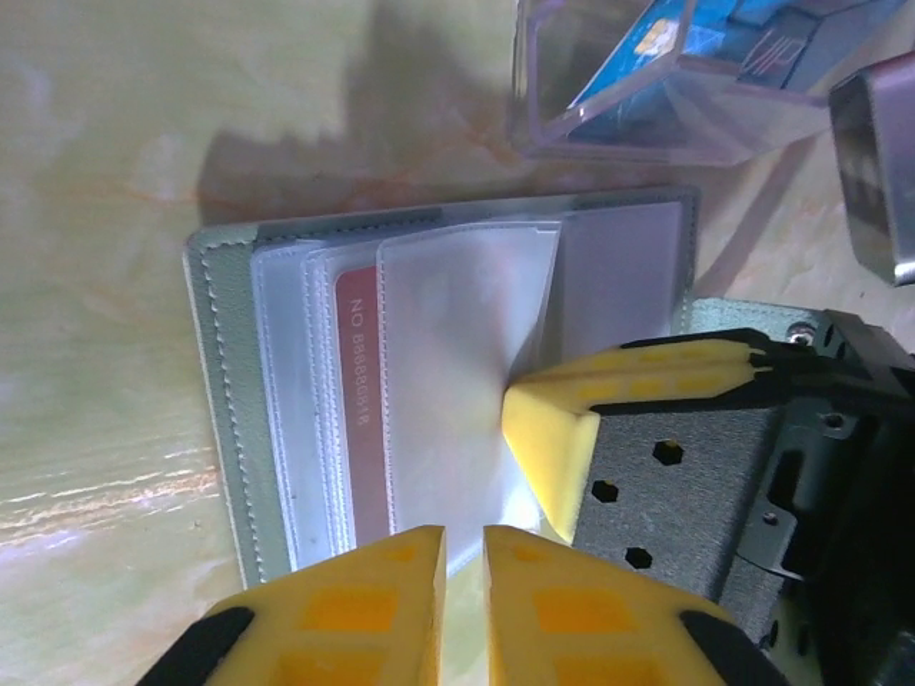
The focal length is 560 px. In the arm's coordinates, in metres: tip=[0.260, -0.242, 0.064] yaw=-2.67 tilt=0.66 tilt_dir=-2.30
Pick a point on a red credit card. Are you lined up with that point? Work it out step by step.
Red credit card: at (358, 286)
Where the gripper would land, going straight down: (356, 430)
Gap right in the picture ≈ 0.001 m
Gap up in the picture ≈ 0.033 m
Picture right, in the arm's axes = (cos(yaw), sin(yaw)) = (cos(-2.67), sin(-2.67)) = (-0.891, -0.454)
Picture up, in the arm's axes = (-sin(yaw), cos(yaw)) = (0.454, -0.891)
Move = gap right · picture right + gap up · picture up = 0.001 · (-0.891, -0.454) + 0.033 · (0.454, -0.891) = (0.014, -0.030) m
Target = tip + move = (0.260, -0.242) + (0.014, -0.030) = (0.274, -0.272) m
Distance to move = √(0.014² + (-0.030)²) = 0.033 m
Lined up (within 0.02 m)? 0.033 ≥ 0.02, so no
